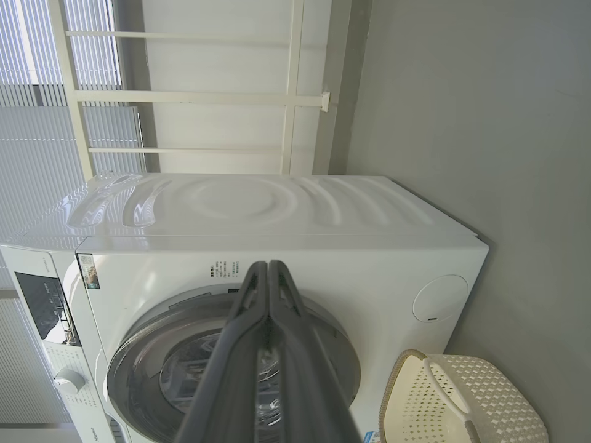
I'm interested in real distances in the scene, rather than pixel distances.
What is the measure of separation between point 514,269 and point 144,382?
2.145ft

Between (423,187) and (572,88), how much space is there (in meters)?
0.37

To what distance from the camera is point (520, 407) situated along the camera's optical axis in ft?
1.42

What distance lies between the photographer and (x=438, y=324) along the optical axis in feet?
2.01

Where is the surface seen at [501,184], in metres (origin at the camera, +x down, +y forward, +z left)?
(-0.063, 0.557, -0.353)

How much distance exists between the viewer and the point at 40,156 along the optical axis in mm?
1023

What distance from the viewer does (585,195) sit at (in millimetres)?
420

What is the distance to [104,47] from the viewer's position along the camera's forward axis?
94.7 cm

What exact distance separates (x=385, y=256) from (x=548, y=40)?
0.39 metres

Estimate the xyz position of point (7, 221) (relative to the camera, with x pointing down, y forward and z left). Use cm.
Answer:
(-0.1, 108.4, 117.8)

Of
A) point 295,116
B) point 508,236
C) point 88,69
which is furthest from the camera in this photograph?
point 295,116

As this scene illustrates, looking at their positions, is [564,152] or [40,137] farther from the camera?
[40,137]

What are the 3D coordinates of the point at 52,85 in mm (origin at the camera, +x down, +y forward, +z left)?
(-477, 944, 845)

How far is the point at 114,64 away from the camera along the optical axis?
97.8 cm

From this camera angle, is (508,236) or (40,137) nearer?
(508,236)

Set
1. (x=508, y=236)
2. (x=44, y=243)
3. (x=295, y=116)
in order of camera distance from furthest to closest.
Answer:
(x=295, y=116) > (x=508, y=236) > (x=44, y=243)

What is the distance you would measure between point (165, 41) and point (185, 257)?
0.96m

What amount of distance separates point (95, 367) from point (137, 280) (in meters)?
0.21

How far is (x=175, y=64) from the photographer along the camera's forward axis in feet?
3.49

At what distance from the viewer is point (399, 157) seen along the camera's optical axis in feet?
2.88

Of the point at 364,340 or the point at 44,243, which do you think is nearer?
the point at 44,243

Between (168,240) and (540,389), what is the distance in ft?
1.99

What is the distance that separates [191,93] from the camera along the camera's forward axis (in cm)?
107.5
